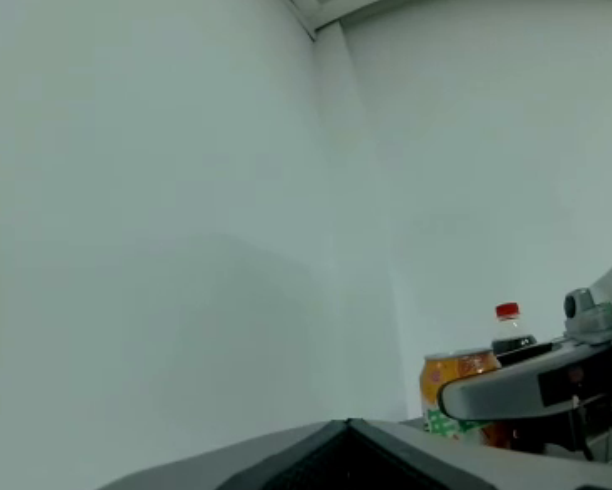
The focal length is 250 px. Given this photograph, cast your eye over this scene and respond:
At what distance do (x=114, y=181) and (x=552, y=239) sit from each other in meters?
0.883

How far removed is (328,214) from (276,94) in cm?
36.4

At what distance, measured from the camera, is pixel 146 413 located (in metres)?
0.207

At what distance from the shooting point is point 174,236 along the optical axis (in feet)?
1.025

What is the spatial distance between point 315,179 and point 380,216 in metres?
0.211

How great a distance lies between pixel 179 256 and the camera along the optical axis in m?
0.310

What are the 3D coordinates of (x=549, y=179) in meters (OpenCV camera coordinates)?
(0.668, -0.216, 0.526)

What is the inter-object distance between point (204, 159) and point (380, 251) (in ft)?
1.571

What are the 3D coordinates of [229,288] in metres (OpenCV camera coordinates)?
(-0.112, 0.062, 0.362)

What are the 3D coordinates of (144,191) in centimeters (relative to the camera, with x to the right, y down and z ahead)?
(-19.9, -7.1, 29.3)

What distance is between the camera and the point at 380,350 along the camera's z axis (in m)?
0.574

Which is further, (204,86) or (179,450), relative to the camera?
(204,86)

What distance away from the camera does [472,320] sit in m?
0.532

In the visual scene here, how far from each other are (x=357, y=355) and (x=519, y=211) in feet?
1.938

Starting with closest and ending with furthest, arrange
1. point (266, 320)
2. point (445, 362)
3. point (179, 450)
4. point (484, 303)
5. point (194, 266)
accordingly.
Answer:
point (445, 362) → point (179, 450) → point (194, 266) → point (266, 320) → point (484, 303)

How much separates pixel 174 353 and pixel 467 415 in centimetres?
29.5

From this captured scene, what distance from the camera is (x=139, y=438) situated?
0.618ft

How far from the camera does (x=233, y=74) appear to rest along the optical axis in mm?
515

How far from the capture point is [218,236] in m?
0.373

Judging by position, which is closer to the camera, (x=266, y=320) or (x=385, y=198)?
(x=266, y=320)

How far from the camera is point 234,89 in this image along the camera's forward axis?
0.507 m

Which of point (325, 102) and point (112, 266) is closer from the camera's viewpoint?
point (112, 266)

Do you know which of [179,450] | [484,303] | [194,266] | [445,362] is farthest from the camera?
[484,303]
